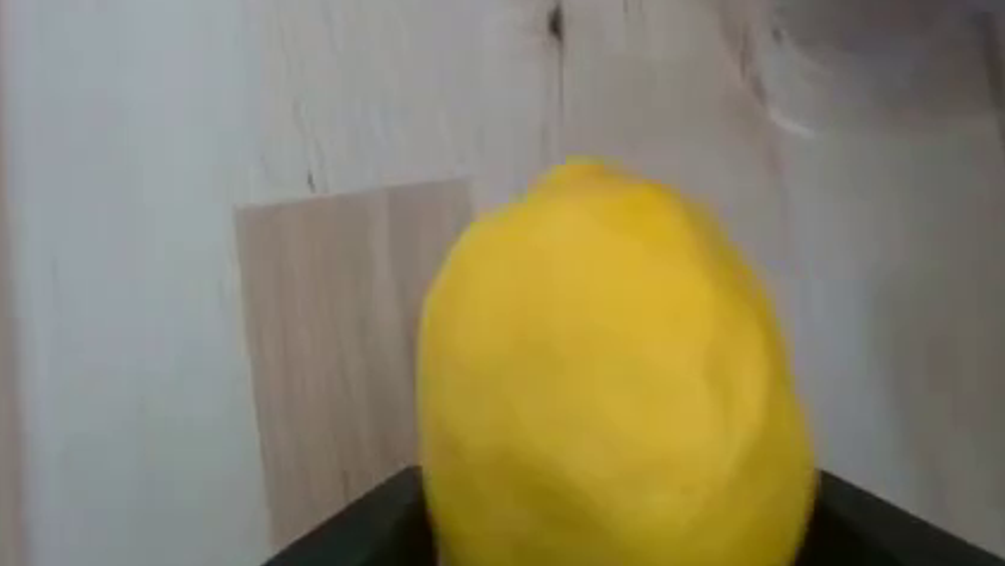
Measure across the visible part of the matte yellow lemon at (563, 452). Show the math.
Physical span ≈ 4.4 cm
Endpoints: (424, 490), (793, 392)
Span in pixels = √((793 - 424)² + (490 - 392)²) = 382 px
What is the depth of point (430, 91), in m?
0.127
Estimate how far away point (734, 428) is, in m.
0.080
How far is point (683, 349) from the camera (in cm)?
8.1
